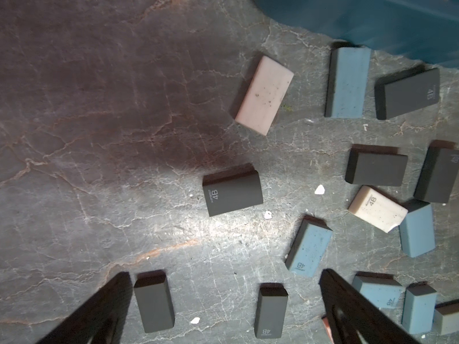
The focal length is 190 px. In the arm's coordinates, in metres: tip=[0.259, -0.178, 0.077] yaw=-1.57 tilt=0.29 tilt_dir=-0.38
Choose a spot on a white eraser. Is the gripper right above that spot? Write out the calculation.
White eraser: at (371, 205)
Spot straight below the gripper: (216, 218)
Error right in the picture: about 0.130 m
Error up in the picture: about 0.008 m
Picture right, in the arm's axes = (cos(yaw), sin(yaw)) = (cos(-1.57), sin(-1.57)) = (0.001, -1.000)
Picture up, in the arm's axes = (-sin(yaw), cos(yaw)) = (1.000, 0.001)
Move = error right * picture right + error up * picture up = 0.130 * (0.001, -1.000) + 0.008 * (1.000, 0.001) = (0.008, -0.130) m
Goal = tip + move = (0.259, -0.178) + (0.008, -0.130) = (0.267, -0.308) m
Length of the move = sqrt(0.008^2 + (-0.130)^2) = 0.130 m
Lined up (within 0.02 m)? 0.130 >= 0.02, so no
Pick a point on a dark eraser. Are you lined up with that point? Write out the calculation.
Dark eraser: at (442, 160)
Spot straight below the gripper: (216, 218)
Error right in the picture: about 0.189 m
Error up in the picture: about 0.043 m
Picture right, in the arm's axes = (cos(yaw), sin(yaw)) = (cos(-1.57), sin(-1.57)) = (0.001, -1.000)
Picture up, in the arm's axes = (-sin(yaw), cos(yaw)) = (1.000, 0.001)
Move = error right * picture right + error up * picture up = 0.189 * (0.001, -1.000) + 0.043 * (1.000, 0.001) = (0.043, -0.189) m
Goal = tip + move = (0.259, -0.178) + (0.043, -0.189) = (0.302, -0.367) m
Length of the move = sqrt(0.043^2 + (-0.189)^2) = 0.194 m
Lined up (within 0.02 m)? 0.194 >= 0.02, so no
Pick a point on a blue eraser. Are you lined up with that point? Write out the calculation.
Blue eraser: at (348, 69)
Spot straight below the gripper: (216, 218)
Error right in the picture: about 0.095 m
Error up in the picture: about 0.106 m
Picture right, in the arm's axes = (cos(yaw), sin(yaw)) = (cos(-1.57), sin(-1.57)) = (0.001, -1.000)
Picture up, in the arm's axes = (-sin(yaw), cos(yaw)) = (1.000, 0.001)
Move = error right * picture right + error up * picture up = 0.095 * (0.001, -1.000) + 0.106 * (1.000, 0.001) = (0.106, -0.095) m
Goal = tip + move = (0.259, -0.178) + (0.106, -0.095) = (0.365, -0.273) m
Length of the move = sqrt(0.106^2 + (-0.095)^2) = 0.142 m
Lined up (within 0.02 m)? 0.142 >= 0.02, so no
